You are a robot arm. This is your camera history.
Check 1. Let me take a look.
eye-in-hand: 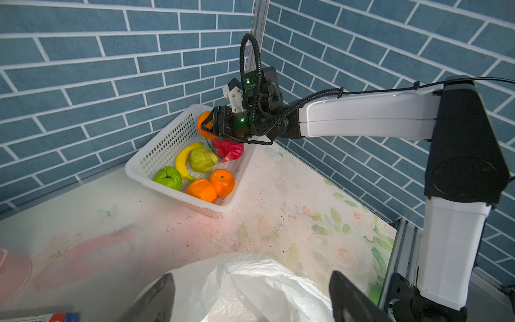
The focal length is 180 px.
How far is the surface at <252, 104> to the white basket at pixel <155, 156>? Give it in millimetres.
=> ~292 mm
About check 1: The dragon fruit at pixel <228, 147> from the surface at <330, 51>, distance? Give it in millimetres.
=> ~404 mm
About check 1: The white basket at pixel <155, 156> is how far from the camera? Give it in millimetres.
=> ~473 mm
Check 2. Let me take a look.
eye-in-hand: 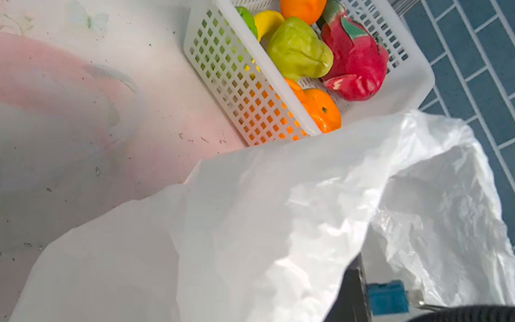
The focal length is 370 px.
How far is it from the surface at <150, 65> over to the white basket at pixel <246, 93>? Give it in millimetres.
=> ~113 mm
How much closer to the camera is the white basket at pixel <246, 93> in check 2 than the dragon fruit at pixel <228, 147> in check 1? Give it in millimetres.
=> 141 mm
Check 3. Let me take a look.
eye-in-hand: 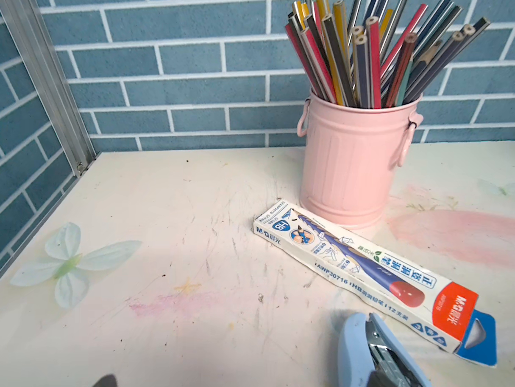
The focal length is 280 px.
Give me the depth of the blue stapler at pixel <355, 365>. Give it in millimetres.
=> ~172 mm
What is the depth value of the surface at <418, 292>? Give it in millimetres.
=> ~224 mm
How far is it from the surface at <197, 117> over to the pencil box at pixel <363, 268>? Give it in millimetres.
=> ~318 mm
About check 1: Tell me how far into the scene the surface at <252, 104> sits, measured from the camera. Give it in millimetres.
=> ~354 mm
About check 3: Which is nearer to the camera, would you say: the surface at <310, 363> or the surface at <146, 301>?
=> the surface at <310, 363>
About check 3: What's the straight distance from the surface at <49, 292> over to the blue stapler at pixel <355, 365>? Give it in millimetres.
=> ~257 mm
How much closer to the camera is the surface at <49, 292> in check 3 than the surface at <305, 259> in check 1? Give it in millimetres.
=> 217 mm
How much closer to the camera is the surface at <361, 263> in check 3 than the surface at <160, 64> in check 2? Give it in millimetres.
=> 179 mm
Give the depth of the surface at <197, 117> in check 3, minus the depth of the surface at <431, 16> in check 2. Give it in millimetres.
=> -355 mm
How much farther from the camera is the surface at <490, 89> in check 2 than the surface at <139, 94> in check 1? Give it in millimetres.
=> 250 mm
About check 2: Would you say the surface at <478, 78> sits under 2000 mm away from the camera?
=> yes
